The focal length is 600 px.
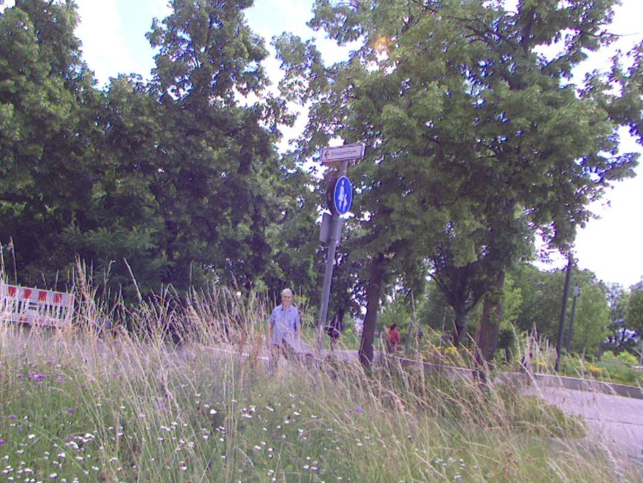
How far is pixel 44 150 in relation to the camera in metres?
16.6

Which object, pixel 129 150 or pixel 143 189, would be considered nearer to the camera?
pixel 143 189

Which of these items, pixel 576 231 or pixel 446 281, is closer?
pixel 576 231

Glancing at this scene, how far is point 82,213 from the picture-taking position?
57.0 feet

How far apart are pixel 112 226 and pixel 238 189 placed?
4.00 metres

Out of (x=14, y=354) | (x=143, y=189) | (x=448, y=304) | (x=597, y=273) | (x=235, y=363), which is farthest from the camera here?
(x=597, y=273)

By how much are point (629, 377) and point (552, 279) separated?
1995 inches

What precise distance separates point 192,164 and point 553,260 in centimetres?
1754

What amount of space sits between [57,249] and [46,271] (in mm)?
782

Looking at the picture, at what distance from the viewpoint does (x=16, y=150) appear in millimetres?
16112

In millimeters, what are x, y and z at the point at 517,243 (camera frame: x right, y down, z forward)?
(3633, 62, 11923)

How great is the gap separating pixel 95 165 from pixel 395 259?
8.51 metres

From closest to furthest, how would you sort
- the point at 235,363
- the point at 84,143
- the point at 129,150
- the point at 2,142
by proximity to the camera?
the point at 235,363, the point at 2,142, the point at 129,150, the point at 84,143

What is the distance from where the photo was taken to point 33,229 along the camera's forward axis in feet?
61.8

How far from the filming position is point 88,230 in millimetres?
17578

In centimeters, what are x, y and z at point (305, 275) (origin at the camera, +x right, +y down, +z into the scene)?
(-123, 226, 4136)

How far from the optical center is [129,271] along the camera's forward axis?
1713 cm

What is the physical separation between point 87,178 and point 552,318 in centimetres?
6787

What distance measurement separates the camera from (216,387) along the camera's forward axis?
534 centimetres

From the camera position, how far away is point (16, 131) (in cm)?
1463

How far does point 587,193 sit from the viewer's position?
45.5 feet

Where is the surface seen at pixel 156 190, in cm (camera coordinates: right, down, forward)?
(-522, -155, 1859)

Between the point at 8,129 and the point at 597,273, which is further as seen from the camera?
the point at 597,273
